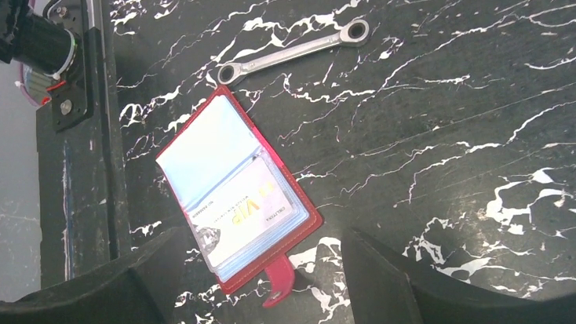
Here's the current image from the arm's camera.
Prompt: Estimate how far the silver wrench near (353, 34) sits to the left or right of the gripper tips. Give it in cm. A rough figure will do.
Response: Right 7 centimetres

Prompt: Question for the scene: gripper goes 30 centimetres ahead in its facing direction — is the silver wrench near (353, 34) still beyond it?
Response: No

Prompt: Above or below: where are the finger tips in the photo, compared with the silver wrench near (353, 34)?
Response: Below

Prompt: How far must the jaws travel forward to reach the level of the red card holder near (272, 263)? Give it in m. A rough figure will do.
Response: 0.05 metres

